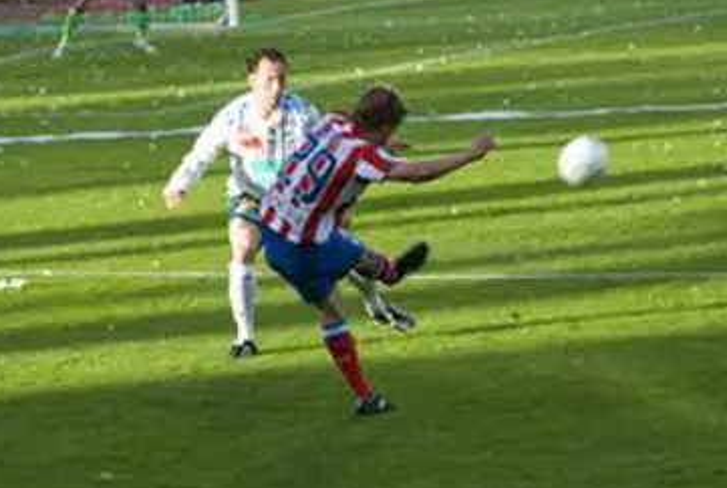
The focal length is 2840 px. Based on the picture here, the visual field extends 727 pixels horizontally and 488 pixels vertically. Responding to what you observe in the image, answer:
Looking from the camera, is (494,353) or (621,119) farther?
(621,119)

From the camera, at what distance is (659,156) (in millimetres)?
21346

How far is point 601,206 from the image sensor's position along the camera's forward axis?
756 inches

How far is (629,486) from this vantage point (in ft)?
37.3

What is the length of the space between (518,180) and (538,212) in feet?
5.24

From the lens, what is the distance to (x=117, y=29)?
126 ft

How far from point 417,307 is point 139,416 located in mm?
2969

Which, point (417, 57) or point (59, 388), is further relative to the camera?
point (417, 57)

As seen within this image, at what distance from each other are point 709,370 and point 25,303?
4784 mm

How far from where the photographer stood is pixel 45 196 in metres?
21.3

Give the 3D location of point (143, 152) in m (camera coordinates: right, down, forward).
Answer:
(-1.82, -0.76, 23.63)

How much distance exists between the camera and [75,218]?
20007 millimetres

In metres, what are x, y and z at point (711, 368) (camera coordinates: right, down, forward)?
(1.67, 0.59, 13.65)

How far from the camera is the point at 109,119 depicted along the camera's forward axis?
26.3 metres

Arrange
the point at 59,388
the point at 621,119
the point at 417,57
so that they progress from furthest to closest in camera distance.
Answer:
1. the point at 417,57
2. the point at 621,119
3. the point at 59,388

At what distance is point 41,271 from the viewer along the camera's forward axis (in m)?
17.8

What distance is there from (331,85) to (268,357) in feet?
44.4

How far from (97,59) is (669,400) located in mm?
21180

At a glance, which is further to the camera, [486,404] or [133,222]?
[133,222]

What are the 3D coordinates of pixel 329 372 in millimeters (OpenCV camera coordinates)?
(-170, 635, 14131)

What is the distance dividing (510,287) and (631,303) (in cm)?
98

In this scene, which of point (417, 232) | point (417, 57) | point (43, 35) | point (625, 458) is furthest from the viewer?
point (43, 35)

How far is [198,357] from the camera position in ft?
48.2
